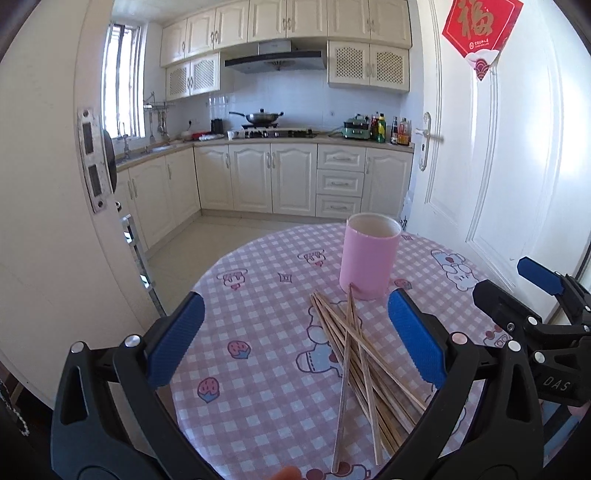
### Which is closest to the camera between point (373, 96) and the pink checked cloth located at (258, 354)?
pink checked cloth located at (258, 354)

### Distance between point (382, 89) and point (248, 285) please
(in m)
2.174

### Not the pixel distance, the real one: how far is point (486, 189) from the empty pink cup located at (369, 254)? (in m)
0.483

